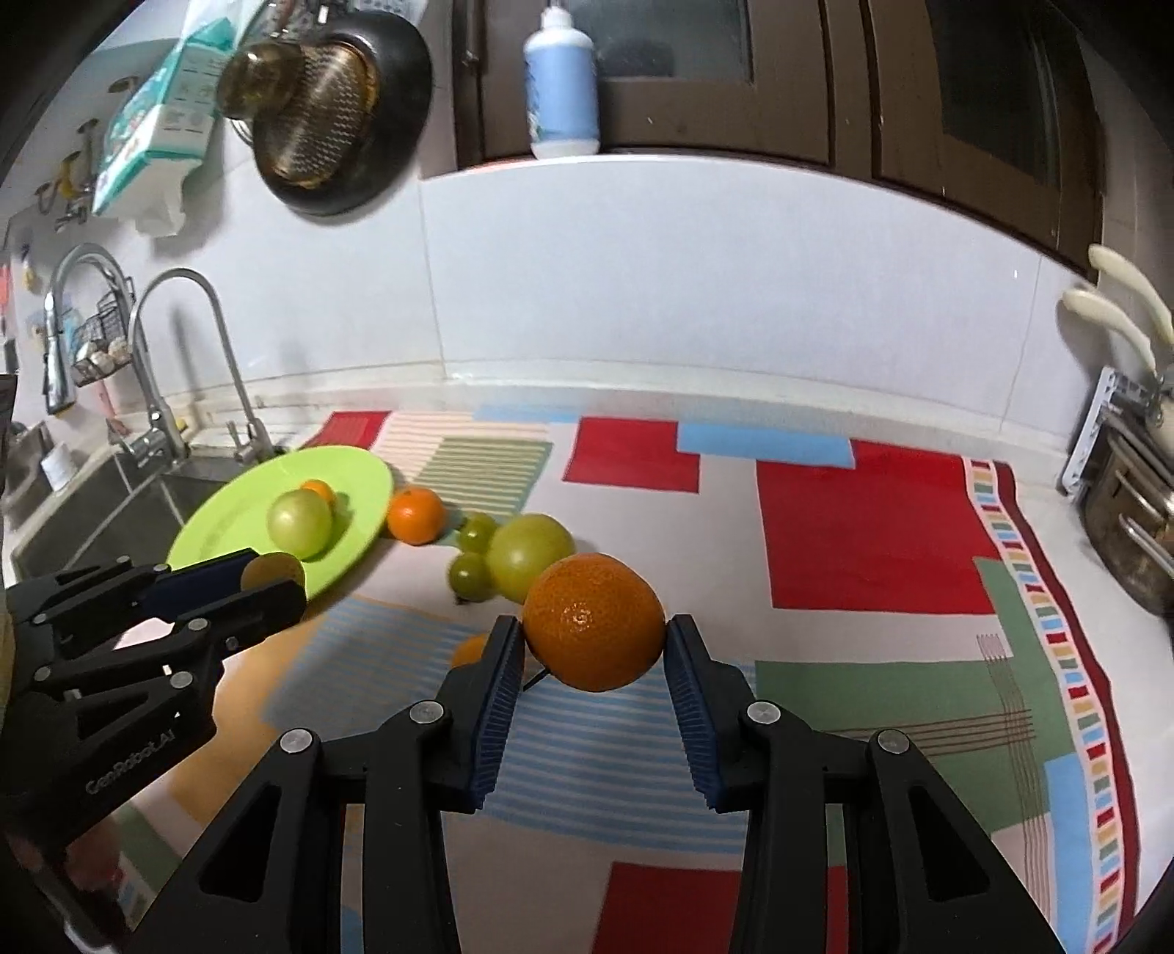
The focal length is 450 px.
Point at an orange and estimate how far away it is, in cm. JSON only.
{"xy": [593, 621], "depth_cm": 11.0}
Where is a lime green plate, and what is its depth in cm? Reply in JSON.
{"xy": [230, 525], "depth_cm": 30.8}
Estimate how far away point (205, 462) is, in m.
0.46
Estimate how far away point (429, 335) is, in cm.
40.8
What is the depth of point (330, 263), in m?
0.37
